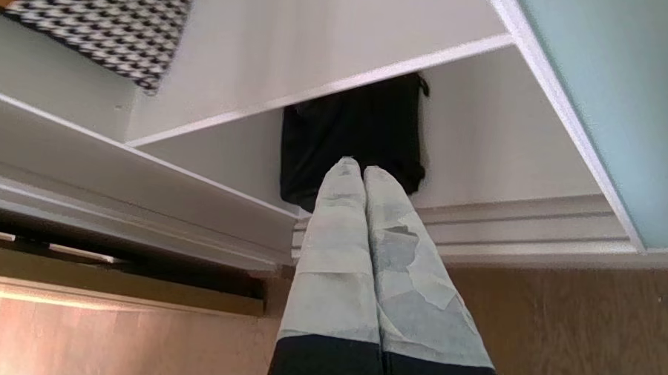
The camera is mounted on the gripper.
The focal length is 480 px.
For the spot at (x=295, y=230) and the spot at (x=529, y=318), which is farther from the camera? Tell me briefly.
The spot at (x=295, y=230) is the farther one.

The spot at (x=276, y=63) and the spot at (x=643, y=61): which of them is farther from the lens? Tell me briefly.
The spot at (x=276, y=63) is the farther one.

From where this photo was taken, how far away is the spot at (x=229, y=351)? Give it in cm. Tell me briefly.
Depth: 122.3cm.

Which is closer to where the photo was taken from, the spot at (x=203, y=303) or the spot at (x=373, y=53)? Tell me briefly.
That's the spot at (x=373, y=53).

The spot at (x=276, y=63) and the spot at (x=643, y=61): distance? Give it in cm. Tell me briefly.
~40.9cm

